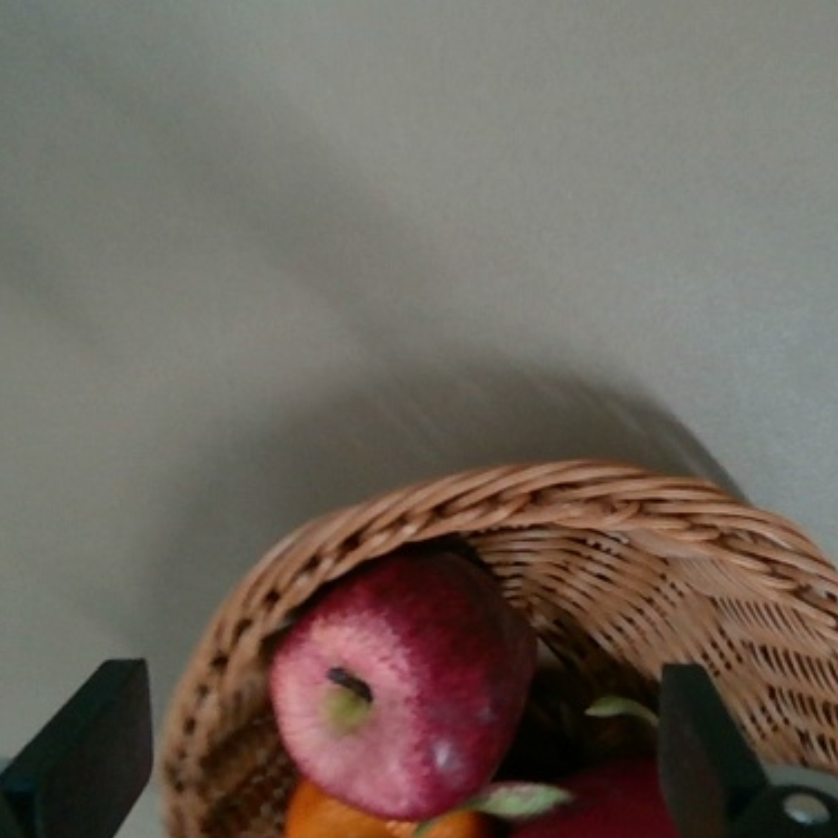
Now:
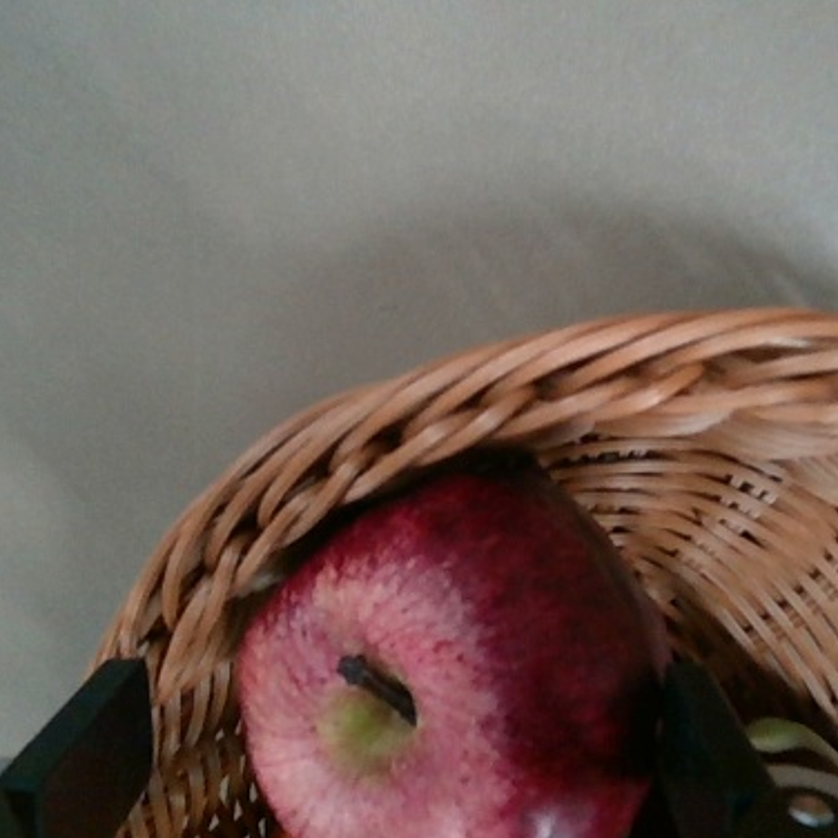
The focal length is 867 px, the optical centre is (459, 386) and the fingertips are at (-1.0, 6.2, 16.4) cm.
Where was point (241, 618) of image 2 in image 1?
[269, 648]
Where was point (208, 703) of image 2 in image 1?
[250, 700]
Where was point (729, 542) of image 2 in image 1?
[589, 581]
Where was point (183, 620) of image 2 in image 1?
[235, 651]
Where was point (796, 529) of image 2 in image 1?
[634, 571]
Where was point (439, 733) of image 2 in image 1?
[382, 708]
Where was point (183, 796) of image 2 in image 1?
[237, 761]
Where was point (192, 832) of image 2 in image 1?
[243, 784]
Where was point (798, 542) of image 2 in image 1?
[637, 580]
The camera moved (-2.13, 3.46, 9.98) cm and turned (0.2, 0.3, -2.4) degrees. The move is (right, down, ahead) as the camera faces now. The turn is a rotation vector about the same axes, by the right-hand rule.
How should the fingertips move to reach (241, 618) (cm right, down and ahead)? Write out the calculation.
In image 1: (269, 648)
Lens distortion: small, but the parallax is too slight for a reliable depth
Depth by eye ≈ 15.8 cm
Right of the camera = (x − centre x) × depth / focal length = (241 − 459) × 15.8 / 867 = -4.0 cm
Down from the camera = (y − centre y) × depth / focal length = (618 − 386) × 15.8 / 867 = 4.2 cm
Offset = (right, down, depth) − fingertips = (-4.0, 4.2, 15.8) − (-1.0, 6.2, 16.4) = (-3.0, -2.0, -0.6) cm
Between the fingers? no
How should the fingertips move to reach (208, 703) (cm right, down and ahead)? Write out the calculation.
In image 1: (250, 700)
Lens distortion: small
Corrected for the turn = (250, 700) rotated by (-0.2, -0.3, 2.4) degrees = (232, 695)
Disparity in x = 232 − 208 = 24 px
Pixels from centre = 232 − 459 = -227 px
Depth = (focal length × move right − pixels from centre × move ahead) / disparity = (867 × (-2.13) − (-227) × 9.98) / 24 = (-1846.71 − (-2265.46)) / 24 = 418.75 / 24 = 17.4 cm
Right of the camera = (x − centre x) × depth / focal length = (208 − 459) × 17.4 / 867 = -5.0 cm
Down from the camera = (y − centre y) × depth / focal length = (703 − 386) × 17.4 / 867 = 6.4 cm
Offset = (right, down, depth) − fingertips = (-5.0, 6.4, 17.4) − (-1.0, 6.2, 16.4) = (-4.0, 0.2, 1.0) cm
Between the fingers? maybe
